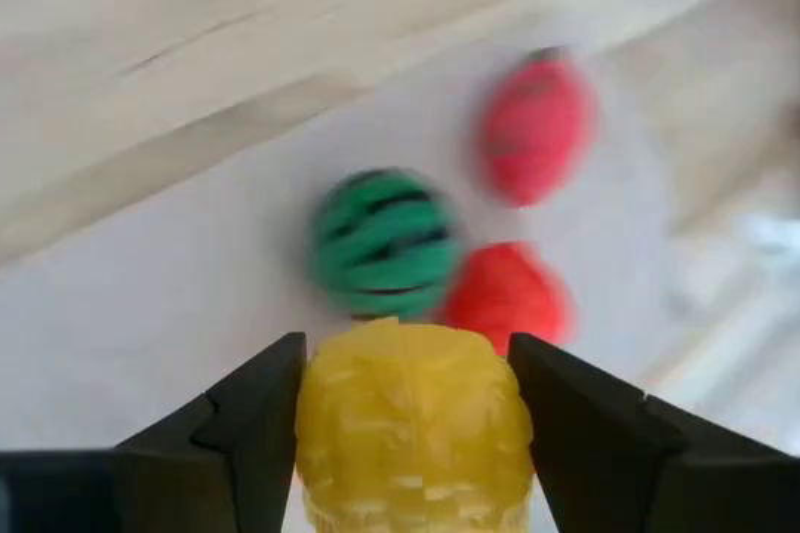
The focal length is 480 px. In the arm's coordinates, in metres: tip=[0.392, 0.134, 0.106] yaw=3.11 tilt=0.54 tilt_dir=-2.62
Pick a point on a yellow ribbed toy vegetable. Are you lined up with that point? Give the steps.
Yellow ribbed toy vegetable: at (415, 430)
Where the gripper would land: (417, 352)
Error right in the picture: about -0.017 m
Error up in the picture: about -0.006 m
Picture right, in the arm's axes = (cos(yaw), sin(yaw)) = (cos(3.11), sin(3.11)) = (-1.000, 0.032)
Picture up, in the arm's axes = (-sin(yaw), cos(yaw)) = (-0.032, -1.000)
Move = error right * picture right + error up * picture up = -0.017 * (-1.000, 0.032) + (-0.006) * (-0.032, -1.000) = (0.017, 0.005) m
New position = tip + move = (0.392, 0.134) + (0.017, 0.005) = (0.409, 0.139) m
Distance to move = sqrt(0.017^2 + 0.005^2) = 0.018 m
Lined up (within 0.02 m)? 0.018 < 0.02, so yes
